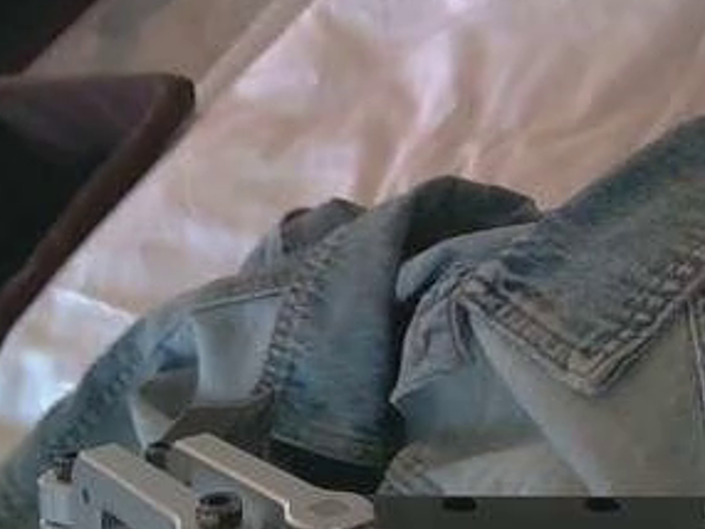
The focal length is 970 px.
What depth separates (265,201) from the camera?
0.757 meters

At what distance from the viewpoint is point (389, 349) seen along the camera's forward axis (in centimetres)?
42.5

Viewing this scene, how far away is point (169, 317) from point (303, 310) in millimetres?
81

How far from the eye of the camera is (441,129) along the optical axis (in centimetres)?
70.9

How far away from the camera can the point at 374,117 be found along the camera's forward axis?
0.766 metres

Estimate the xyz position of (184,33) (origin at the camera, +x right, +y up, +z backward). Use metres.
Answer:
(-0.482, 0.672, -2.826)

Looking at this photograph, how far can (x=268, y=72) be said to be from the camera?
34.39 inches

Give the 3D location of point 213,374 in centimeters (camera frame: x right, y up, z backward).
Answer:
(-6.3, -5.0, -46.5)

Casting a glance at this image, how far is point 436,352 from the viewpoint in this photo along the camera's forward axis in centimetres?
36.2

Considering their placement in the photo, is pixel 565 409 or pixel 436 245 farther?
pixel 436 245

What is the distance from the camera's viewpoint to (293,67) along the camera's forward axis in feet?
2.827

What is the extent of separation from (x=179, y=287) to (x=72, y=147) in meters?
0.478

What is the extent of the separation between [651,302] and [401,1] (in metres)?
0.612

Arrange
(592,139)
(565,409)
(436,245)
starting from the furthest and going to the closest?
(592,139)
(436,245)
(565,409)

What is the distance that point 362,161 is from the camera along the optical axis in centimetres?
73.4

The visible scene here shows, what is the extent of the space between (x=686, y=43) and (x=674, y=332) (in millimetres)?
407

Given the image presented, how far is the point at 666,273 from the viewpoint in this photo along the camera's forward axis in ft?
0.964

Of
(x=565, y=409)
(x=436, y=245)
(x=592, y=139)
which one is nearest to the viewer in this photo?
(x=565, y=409)

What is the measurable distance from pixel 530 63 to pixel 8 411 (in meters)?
0.455

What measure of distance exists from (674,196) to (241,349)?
8.81 inches

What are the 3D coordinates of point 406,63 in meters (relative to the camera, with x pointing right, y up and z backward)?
(0.046, 0.168, -0.794)
